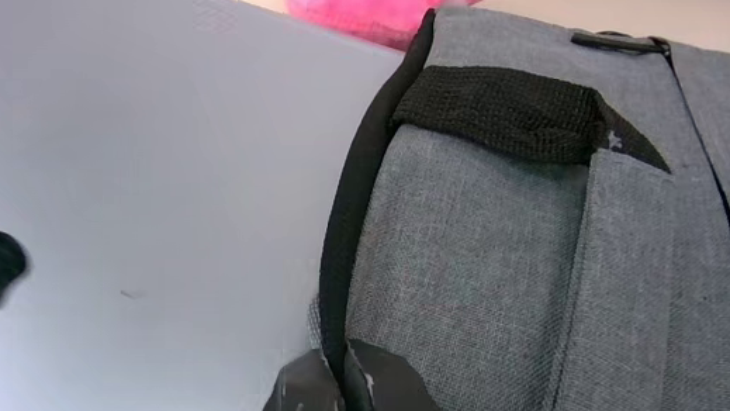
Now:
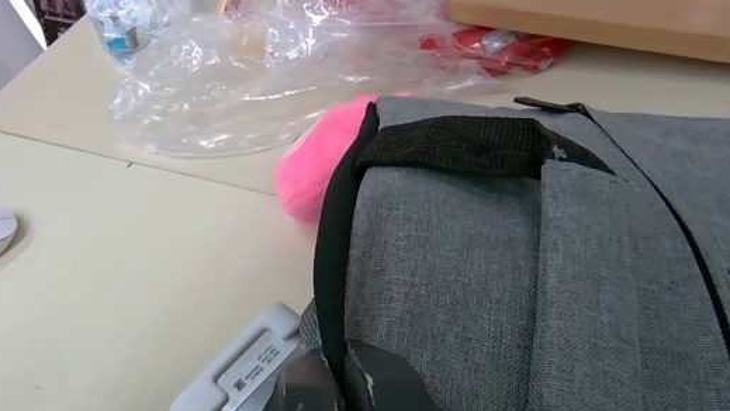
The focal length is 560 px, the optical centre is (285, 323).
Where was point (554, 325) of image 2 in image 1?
moved
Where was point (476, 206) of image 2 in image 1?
moved
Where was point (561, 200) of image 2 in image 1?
moved
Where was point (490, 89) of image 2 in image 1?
out of view
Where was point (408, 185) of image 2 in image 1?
moved
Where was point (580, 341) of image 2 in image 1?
moved
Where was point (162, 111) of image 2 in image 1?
out of view
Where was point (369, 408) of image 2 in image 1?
on the gripper
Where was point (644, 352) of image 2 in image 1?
moved
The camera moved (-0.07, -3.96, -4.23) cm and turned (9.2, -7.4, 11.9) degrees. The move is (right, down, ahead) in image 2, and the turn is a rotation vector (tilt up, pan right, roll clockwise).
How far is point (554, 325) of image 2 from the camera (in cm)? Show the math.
Same point in image 1: it moved, so can't triangulate
Depth by eye ≈ 10.5 cm
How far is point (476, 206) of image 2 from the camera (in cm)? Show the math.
Same point in image 1: it moved, so can't triangulate
Depth by eye ≈ 13.0 cm
